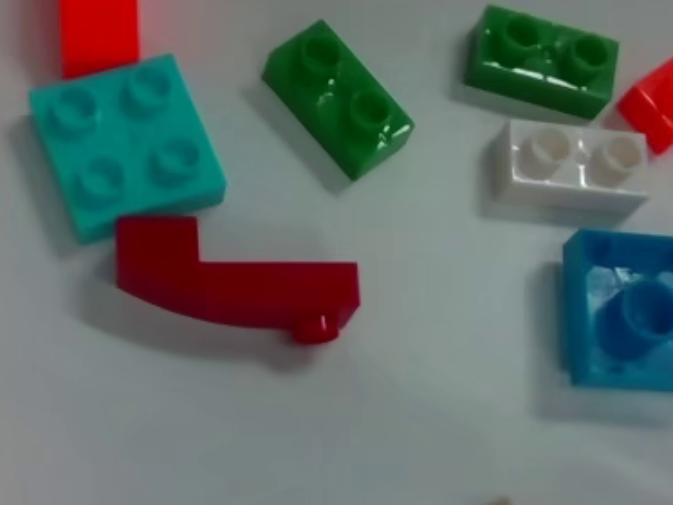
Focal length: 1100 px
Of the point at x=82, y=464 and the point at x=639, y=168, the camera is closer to the point at x=82, y=464.
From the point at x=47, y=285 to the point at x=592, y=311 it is 110 millimeters.
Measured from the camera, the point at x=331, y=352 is 221 millimeters away.
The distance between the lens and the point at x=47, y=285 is 214 millimeters.
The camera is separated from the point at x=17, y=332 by 209 millimeters.
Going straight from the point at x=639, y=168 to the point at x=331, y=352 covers 78 millimeters.
